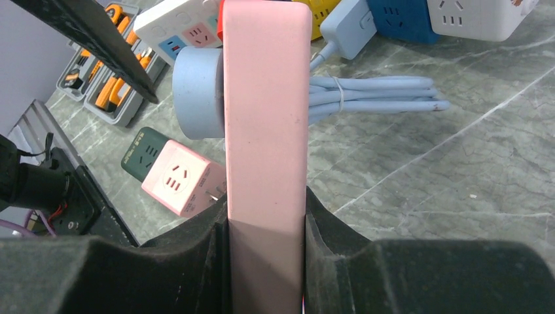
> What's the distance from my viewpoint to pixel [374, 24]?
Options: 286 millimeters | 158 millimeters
286 millimeters
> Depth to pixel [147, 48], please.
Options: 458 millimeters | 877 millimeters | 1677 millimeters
458 millimeters
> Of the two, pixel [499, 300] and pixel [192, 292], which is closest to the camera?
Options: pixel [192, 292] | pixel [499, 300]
pixel [499, 300]
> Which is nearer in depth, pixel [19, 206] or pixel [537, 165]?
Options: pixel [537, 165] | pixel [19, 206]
pixel [537, 165]
